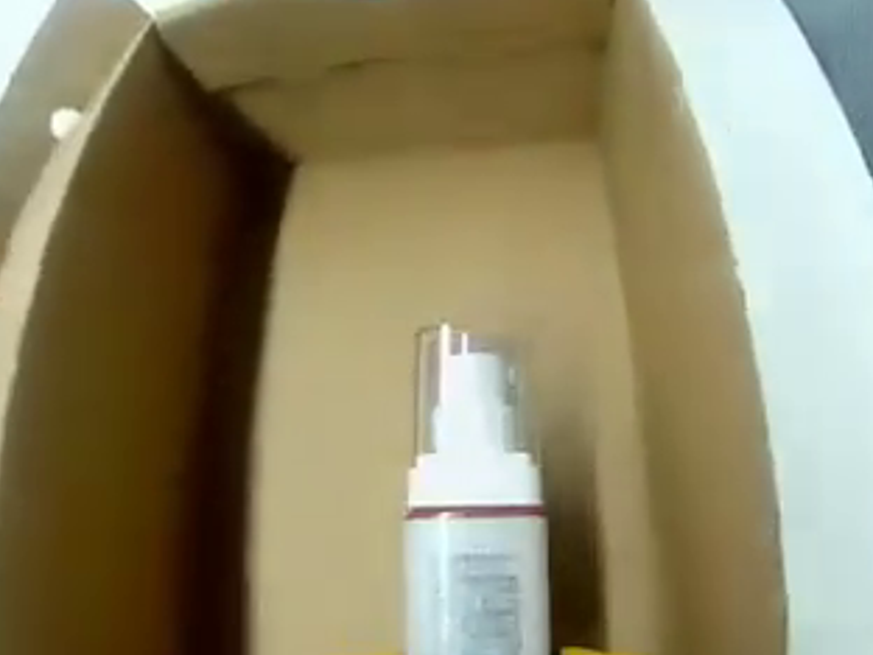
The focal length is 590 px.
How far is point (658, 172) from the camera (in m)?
0.14
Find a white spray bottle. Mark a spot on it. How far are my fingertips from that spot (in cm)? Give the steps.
Where the fingertips would meet: pixel (469, 622), depth ≈ 12.4 cm
White spray bottle: pixel (474, 642), depth ≈ 10.2 cm
Forward = object depth − fingertip depth = 10.2 − 12.4 = -2.2 cm
Right of the fingertips ≈ 0.1 cm
Down from the fingertips ≈ -0.5 cm
Distance = √(forward² + right² + down²) = √((-2.2)² + 0.1² + (-0.5)²) = 2.3 cm
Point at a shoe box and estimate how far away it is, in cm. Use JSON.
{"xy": [124, 429], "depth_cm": 14.3}
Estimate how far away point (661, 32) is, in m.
0.12
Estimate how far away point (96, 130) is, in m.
0.13
